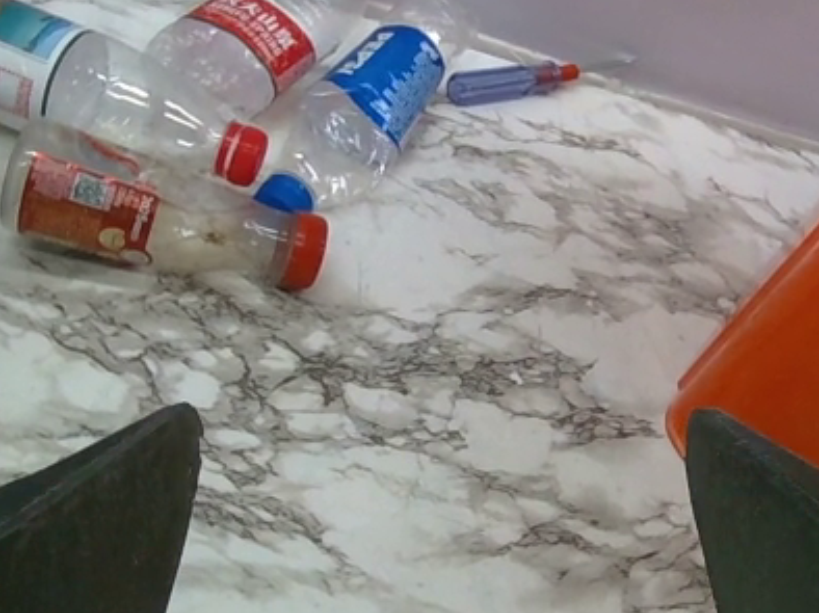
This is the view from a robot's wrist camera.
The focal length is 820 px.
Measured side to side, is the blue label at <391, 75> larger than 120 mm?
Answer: no
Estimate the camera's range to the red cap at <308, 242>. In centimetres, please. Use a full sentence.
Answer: The camera sees the red cap at <308, 242> at a depth of 42 cm.
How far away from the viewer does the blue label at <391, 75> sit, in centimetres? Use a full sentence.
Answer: The estimated depth of the blue label at <391, 75> from the camera is 51 cm.
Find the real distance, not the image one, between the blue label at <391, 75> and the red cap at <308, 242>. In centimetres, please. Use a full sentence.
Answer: The straight-line distance between the blue label at <391, 75> and the red cap at <308, 242> is 15 cm.
